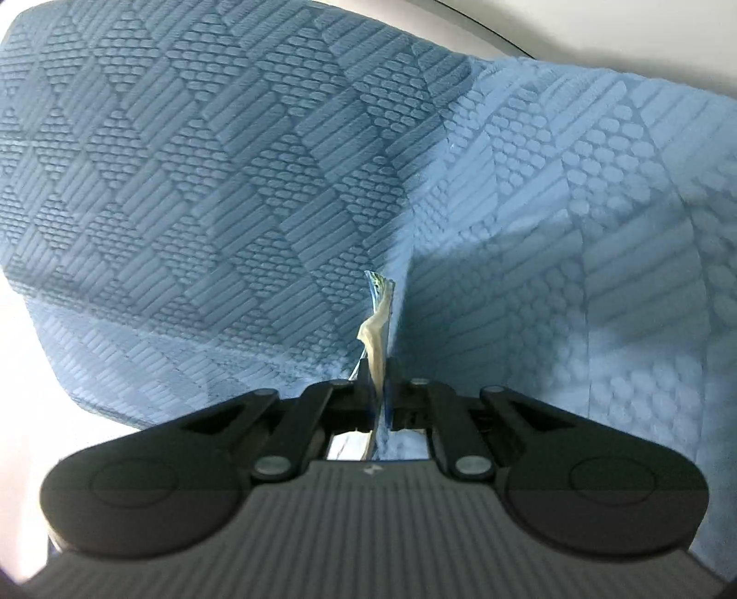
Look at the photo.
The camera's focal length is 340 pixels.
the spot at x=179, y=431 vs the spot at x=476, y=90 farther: spot at x=476, y=90
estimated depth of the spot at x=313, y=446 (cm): 7
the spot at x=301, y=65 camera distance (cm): 23
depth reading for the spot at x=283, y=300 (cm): 35
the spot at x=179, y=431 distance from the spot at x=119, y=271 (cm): 33
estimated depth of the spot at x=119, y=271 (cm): 29
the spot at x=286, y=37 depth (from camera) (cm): 21
